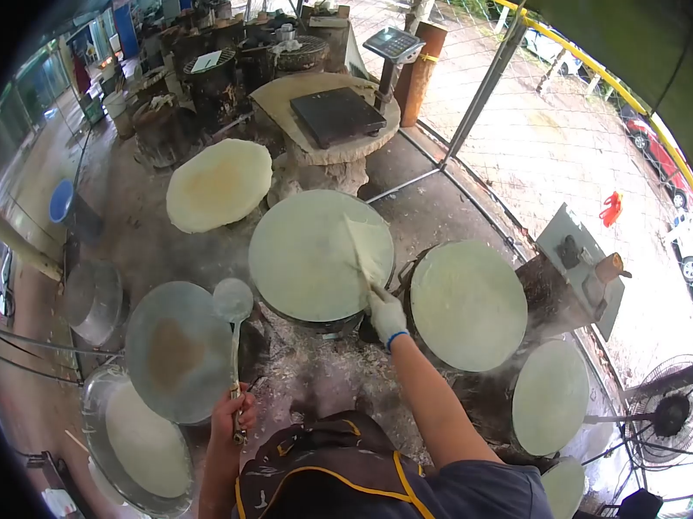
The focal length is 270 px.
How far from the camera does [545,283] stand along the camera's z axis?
0.77 metres

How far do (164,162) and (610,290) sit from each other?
2.86m

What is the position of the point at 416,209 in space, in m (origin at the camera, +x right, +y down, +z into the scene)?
(0.487, -0.354, 1.808)

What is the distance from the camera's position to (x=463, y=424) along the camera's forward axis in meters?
0.30

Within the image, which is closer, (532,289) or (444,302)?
(444,302)

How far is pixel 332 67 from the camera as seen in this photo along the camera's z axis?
2009 mm

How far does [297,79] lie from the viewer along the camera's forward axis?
129.0 cm

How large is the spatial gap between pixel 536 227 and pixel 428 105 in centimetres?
195.9

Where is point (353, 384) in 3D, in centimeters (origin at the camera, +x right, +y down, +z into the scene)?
(2.5, 66.5, 130.5)

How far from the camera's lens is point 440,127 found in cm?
251.7

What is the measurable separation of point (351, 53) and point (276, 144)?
1186 millimetres

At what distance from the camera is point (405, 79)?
1952mm

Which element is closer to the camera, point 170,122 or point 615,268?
point 615,268

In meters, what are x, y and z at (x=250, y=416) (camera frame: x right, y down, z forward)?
(-0.167, 0.258, 0.366)

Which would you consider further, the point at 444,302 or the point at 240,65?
the point at 240,65

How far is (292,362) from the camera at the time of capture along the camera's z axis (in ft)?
4.42

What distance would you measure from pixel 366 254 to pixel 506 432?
71.2 cm

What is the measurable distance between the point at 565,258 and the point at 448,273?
0.44 metres

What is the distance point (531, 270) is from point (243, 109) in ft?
7.43

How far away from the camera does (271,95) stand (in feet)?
3.90

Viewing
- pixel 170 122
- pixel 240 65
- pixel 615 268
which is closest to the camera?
pixel 615 268

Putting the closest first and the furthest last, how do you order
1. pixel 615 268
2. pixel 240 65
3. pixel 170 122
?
pixel 615 268
pixel 170 122
pixel 240 65

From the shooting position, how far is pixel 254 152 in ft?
2.52
